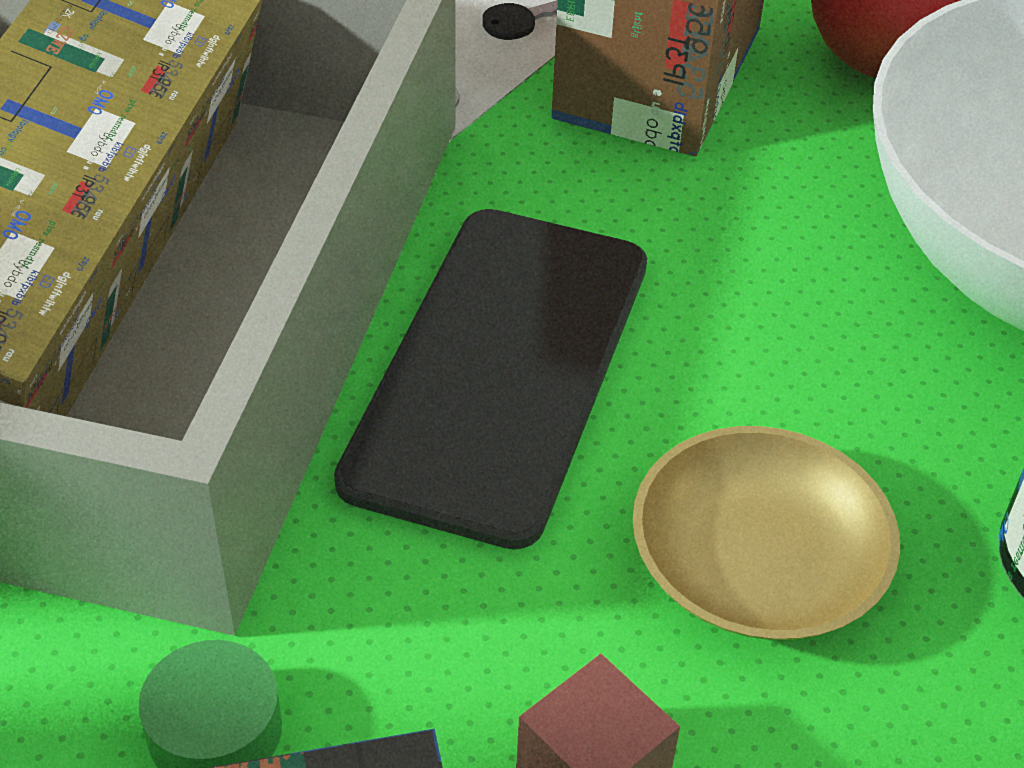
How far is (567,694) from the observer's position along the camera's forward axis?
18.11 inches

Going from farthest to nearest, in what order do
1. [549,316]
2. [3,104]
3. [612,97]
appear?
[612,97], [549,316], [3,104]

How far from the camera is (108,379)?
57.4cm

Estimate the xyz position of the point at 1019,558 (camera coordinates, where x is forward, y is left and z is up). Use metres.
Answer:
(0.516, -0.160, -0.055)

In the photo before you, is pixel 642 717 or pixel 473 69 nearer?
pixel 642 717

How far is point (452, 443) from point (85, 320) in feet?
0.418

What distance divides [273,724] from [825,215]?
31.0 centimetres

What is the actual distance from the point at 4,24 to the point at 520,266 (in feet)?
0.818

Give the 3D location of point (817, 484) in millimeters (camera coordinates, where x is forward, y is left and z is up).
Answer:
(544, -102, -33)

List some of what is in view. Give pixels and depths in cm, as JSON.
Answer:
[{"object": "cap", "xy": [210, 706], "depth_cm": 47.0}, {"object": "bowl", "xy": [766, 532], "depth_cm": 53.6}]

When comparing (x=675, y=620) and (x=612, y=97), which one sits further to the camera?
(x=612, y=97)

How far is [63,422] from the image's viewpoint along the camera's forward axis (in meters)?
0.465

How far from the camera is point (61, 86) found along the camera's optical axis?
0.561 m

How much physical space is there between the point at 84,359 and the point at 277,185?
12.6 centimetres

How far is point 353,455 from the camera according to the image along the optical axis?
0.548 metres

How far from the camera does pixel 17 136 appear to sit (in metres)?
0.541

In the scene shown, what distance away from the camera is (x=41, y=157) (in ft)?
1.767

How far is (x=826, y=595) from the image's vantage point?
20.43 inches
